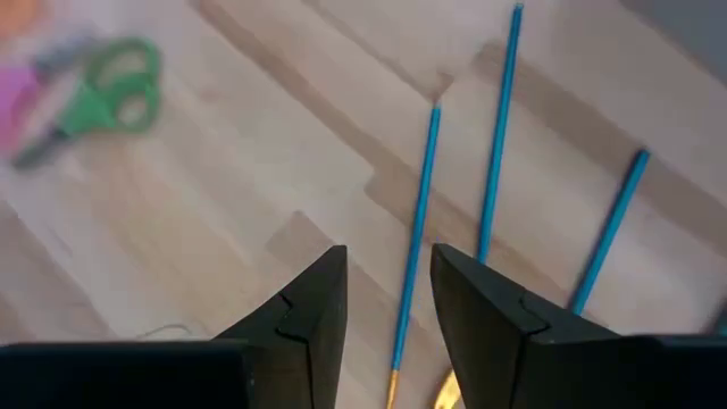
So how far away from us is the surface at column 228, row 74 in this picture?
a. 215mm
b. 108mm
a
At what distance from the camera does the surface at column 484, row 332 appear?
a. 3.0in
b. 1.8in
a
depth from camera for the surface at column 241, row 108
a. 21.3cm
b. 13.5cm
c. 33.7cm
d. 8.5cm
a
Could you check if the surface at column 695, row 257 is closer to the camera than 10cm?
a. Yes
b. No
b
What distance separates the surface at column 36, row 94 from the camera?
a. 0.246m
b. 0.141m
a
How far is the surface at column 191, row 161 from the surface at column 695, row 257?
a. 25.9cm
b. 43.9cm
a
